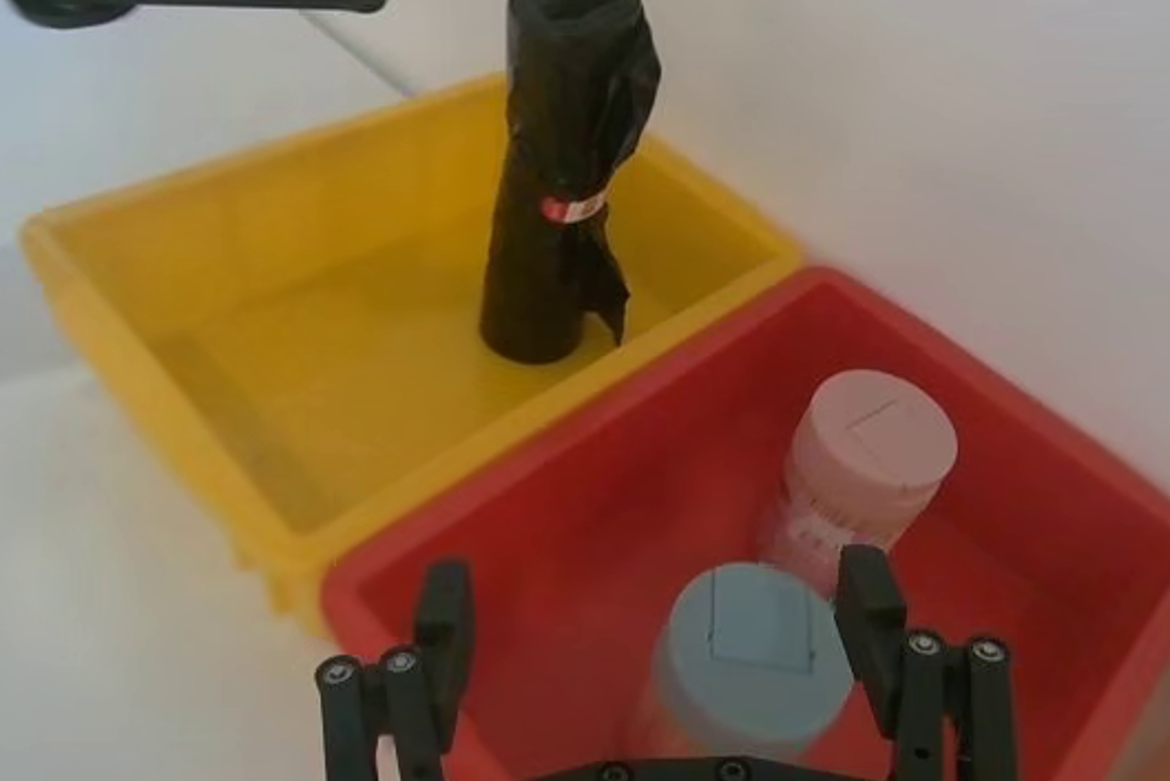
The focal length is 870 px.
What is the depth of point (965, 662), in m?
0.14
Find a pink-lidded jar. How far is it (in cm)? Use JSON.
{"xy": [870, 456], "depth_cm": 27.1}
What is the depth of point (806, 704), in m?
0.21
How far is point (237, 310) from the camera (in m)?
0.37
